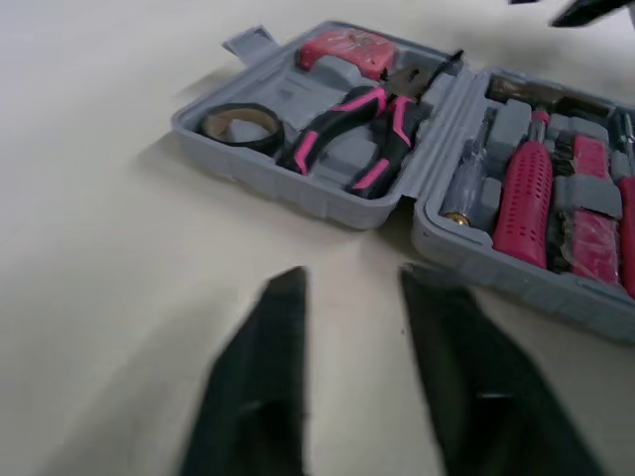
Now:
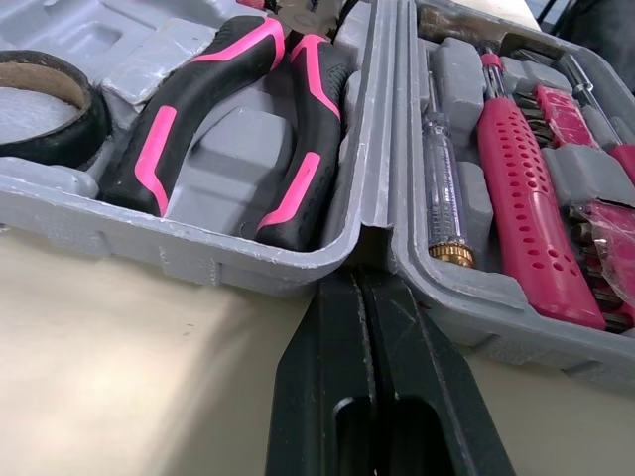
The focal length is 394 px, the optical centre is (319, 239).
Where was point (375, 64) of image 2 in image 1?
[441, 116]
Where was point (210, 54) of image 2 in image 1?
[340, 106]
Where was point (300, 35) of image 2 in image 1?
[396, 96]
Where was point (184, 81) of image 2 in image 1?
[323, 120]
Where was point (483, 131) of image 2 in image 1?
[513, 161]
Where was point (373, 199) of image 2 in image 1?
[412, 184]
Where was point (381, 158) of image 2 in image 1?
[425, 166]
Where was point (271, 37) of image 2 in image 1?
[376, 98]
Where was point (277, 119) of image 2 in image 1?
[372, 144]
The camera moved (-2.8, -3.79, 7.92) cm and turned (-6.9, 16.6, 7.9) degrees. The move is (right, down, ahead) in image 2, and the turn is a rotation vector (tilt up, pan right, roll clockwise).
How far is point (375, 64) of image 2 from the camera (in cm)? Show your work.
Same point in image 1: (441, 116)
Lens distortion: small
Without the rotation = (441, 116) rotated by (6.9, -16.6, -7.9) degrees = (305, 60)
Parallax in x = 305 − 375 = -70 px
Pixels from centre = 305 − 319 = -14 px
Depth = (focal length × move right − pixels from centre × move ahead) ÷ parallax = (394 × (-2.8) − (-14) × 7.92) ÷ (-70) = (-1103.2 − (-110.88)) ÷ (-70) = -992.32 ÷ (-70) = 14.2 cm
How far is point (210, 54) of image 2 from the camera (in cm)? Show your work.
Same point in image 1: (340, 106)
Lens distortion: small
Without the rotation = (340, 106) rotated by (6.9, -16.6, -7.9) degrees = (198, 51)
Parallax in x = 198 − 210 = -12 px
Pixels from centre = 198 − 319 = -121 px
Depth = (focal length × move right − pixels from centre × move ahead) ÷ parallax = (394 × (-2.8) − (-121) × 7.92) ÷ (-12) = (-1103.2 − (-958.32)) ÷ (-12) = -144.88 ÷ (-12) = 12.1 cm
